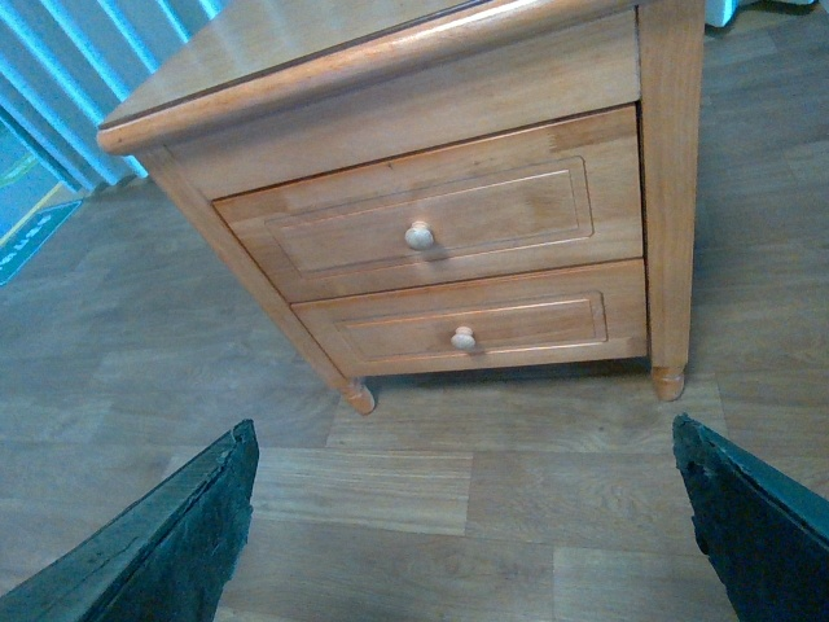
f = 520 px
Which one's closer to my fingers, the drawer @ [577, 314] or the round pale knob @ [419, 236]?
The round pale knob.
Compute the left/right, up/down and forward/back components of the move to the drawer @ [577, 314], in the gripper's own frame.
Right 15.1 cm; down 18.3 cm; forward 36.8 cm.
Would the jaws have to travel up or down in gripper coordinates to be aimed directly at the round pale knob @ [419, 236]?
Down.
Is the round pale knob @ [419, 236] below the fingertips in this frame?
No.
